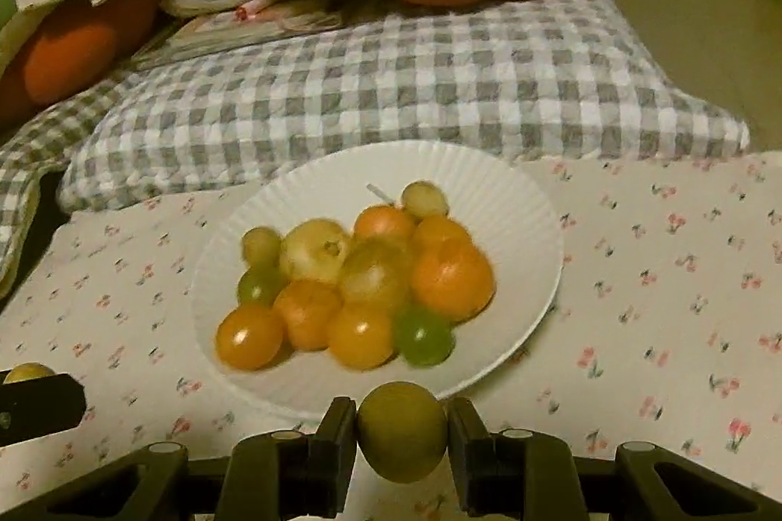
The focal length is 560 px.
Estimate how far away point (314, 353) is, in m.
0.29
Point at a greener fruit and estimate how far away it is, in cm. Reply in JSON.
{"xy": [403, 440], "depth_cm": 13.2}
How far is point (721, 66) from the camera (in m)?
1.20
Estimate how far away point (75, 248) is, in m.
0.45
